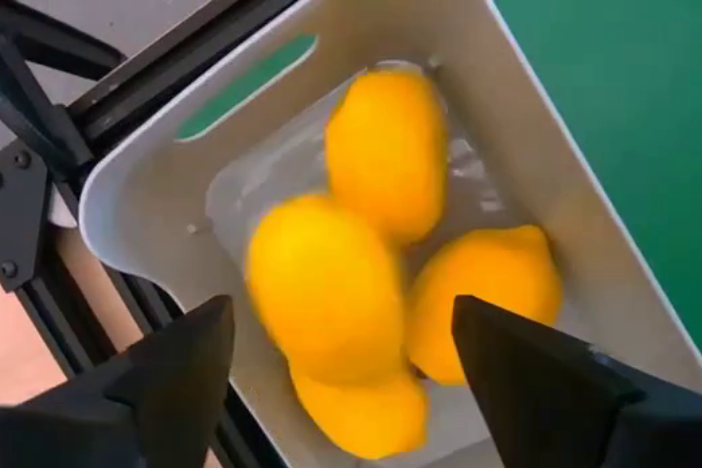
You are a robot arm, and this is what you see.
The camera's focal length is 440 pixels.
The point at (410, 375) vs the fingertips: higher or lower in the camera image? lower
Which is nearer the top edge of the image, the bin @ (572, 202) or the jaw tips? the bin @ (572, 202)
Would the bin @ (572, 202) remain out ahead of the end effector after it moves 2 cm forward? yes
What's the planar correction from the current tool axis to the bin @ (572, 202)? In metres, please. right by 0.070 m and up by 0.024 m
